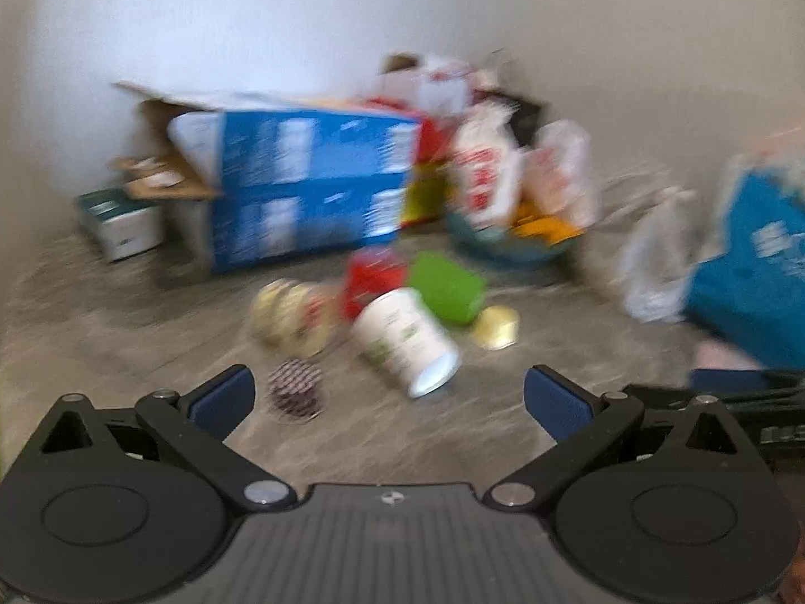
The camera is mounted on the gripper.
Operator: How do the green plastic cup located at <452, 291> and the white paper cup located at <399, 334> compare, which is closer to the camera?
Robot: The white paper cup.
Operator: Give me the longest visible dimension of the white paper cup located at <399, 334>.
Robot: Approx. 9.4 cm.
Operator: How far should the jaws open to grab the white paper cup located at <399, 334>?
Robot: Approx. 6.5 cm.
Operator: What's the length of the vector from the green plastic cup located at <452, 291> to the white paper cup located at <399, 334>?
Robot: Approx. 11.5 cm.
